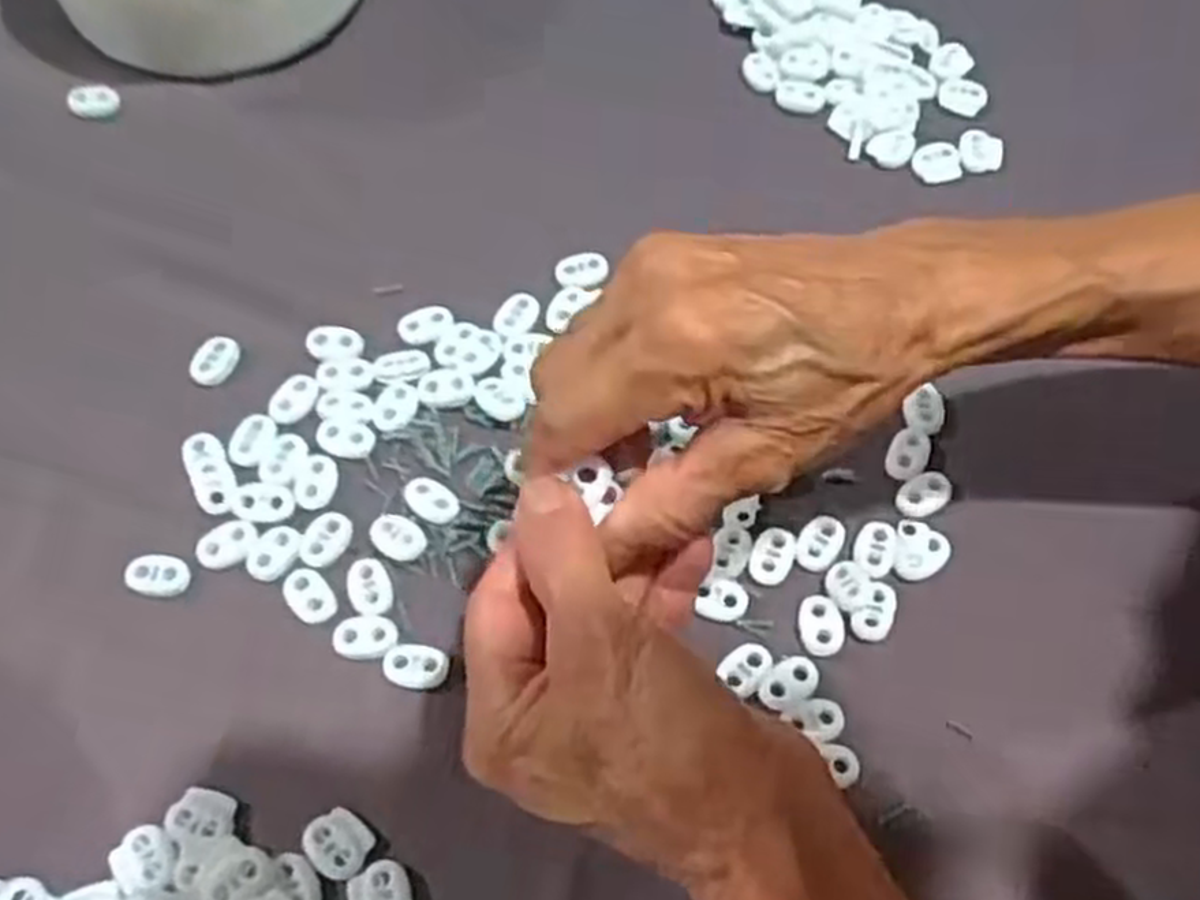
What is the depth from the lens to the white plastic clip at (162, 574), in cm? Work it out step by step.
Opposite edges: (123, 576), (192, 576)
Actual size across the view ≈ 2.5 cm
Size in the image = 192 - 123 = 69 px
Focal length ≈ 1080 px
Depth = focal length · actual size / size in the image = 1080 · 2.5 / 69 = 39.1 cm
